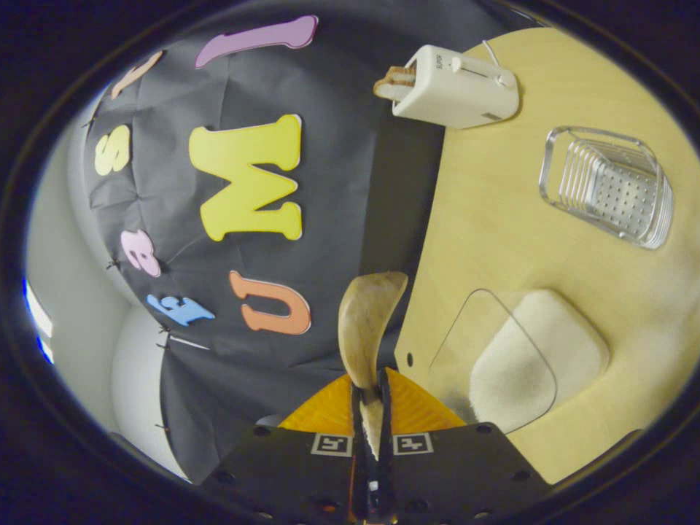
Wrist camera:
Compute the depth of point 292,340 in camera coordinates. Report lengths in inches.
38.5
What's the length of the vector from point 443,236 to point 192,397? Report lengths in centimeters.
119.2
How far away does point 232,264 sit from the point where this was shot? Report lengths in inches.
28.3
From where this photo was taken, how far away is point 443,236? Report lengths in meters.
0.563
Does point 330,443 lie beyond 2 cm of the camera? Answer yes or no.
Yes.
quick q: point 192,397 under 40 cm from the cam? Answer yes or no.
No.
